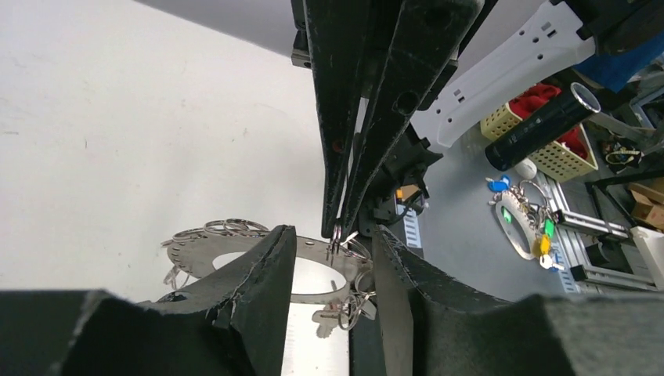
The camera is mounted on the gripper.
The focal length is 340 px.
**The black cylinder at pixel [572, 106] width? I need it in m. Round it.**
0.07 meters

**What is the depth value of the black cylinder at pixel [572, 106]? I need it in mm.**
596 millimeters

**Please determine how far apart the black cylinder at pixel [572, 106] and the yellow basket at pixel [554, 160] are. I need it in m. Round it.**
0.21 meters

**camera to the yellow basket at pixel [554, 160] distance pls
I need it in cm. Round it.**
77 centimeters

